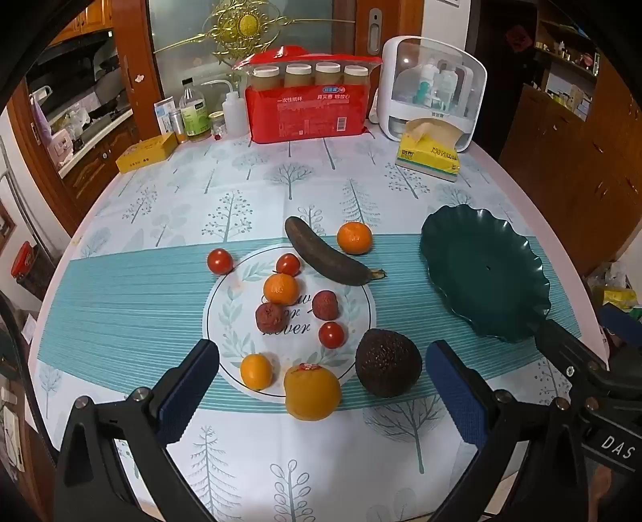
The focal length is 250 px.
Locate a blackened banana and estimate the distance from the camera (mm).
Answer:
[329,257], 287 mm

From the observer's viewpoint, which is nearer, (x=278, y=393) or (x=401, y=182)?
(x=278, y=393)

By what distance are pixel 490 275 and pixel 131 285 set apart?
1.768 ft

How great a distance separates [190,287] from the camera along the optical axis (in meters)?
0.297

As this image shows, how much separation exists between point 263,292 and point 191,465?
0.224 metres

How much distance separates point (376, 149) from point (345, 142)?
0.252 ft

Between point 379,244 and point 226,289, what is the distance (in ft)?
0.707

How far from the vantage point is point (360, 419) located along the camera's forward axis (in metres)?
0.210

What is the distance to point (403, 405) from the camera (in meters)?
0.217

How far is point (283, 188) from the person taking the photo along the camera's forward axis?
0.417 m

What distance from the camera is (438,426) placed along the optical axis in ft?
0.655

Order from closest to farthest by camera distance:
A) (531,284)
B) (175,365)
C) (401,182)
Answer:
(175,365) → (531,284) → (401,182)

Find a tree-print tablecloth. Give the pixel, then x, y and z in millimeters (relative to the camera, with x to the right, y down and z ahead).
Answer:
(321, 169), at (3, -202, 456)

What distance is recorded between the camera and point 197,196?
0.413 metres

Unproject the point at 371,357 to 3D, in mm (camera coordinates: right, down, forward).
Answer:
(45, 74, 200)

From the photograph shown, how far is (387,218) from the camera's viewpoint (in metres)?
0.375

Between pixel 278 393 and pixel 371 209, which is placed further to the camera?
pixel 371 209

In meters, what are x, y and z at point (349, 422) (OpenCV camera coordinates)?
(0.029, 0.147, 0.209)

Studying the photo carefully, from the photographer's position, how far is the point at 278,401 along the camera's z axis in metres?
0.221

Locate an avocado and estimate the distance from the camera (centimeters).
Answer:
[388, 362], 19.1 centimeters
